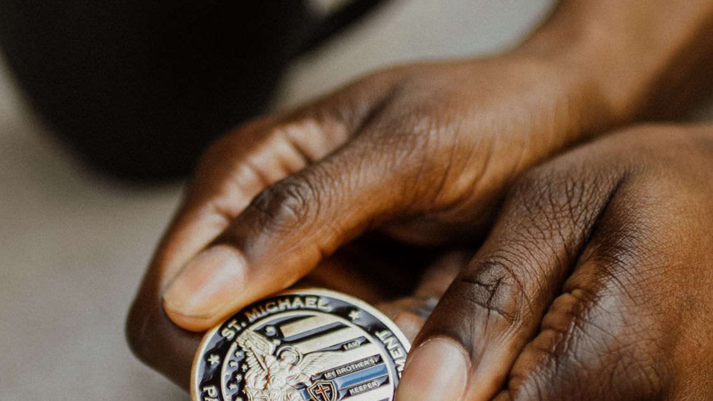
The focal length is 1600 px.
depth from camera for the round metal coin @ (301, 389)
32.0 cm
